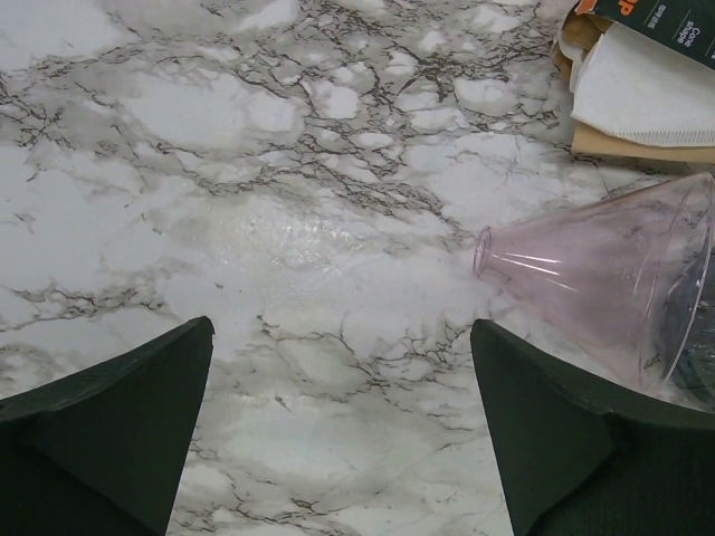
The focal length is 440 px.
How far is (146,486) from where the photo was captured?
10.3cm

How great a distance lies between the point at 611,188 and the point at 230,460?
0.975 ft

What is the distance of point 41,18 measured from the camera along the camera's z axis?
0.286 meters

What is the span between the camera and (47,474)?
71 mm

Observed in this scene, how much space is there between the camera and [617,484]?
0.066 meters

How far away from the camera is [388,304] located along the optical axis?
0.277m

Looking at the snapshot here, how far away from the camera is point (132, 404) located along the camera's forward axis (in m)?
0.097

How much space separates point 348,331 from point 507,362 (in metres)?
0.171

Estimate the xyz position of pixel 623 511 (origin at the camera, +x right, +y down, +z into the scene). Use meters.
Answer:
(0.041, 0.037, 0.067)

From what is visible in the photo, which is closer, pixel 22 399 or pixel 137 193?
pixel 22 399

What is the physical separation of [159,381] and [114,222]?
21.5cm

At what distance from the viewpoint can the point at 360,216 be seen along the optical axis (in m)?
0.277

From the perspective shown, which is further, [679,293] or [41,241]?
[41,241]

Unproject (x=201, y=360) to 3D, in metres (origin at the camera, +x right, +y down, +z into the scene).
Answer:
(-0.051, 0.028, 0.139)

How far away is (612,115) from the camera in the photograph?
0.772ft

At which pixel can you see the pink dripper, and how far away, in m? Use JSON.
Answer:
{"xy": [609, 279], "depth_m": 0.271}

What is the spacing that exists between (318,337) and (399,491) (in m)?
0.111
